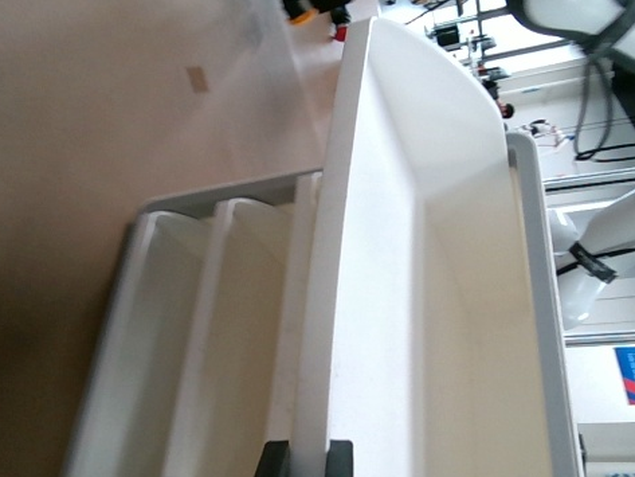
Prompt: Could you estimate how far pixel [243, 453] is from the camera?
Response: 29.4cm

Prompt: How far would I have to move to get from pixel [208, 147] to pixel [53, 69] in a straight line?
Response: 18.1cm

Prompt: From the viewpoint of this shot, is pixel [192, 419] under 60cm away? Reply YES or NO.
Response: YES

